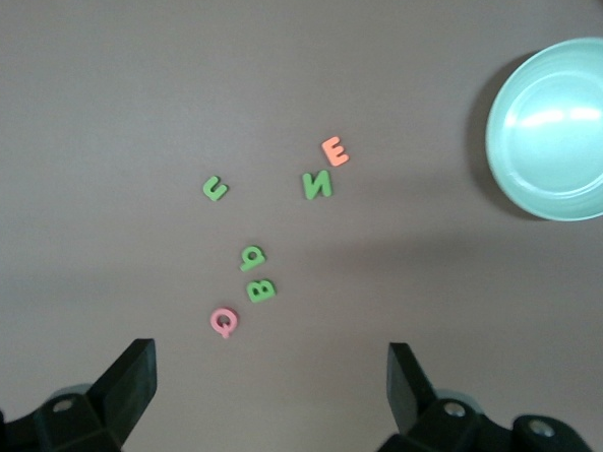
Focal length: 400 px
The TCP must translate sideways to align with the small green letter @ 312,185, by 1.1 inches to the right.
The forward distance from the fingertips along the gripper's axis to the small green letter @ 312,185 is 12.3 inches.
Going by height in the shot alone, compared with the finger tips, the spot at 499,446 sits lower.
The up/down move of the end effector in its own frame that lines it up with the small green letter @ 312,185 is 2.7 inches up.
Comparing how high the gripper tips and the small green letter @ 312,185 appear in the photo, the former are lower.
